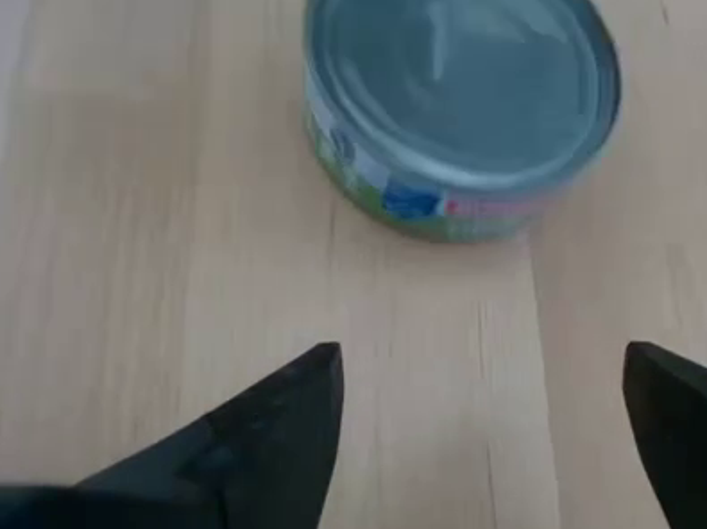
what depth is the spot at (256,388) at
8.7 centimeters.
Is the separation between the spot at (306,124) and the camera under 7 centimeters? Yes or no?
No.
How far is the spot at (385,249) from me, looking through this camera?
16.4 centimeters.
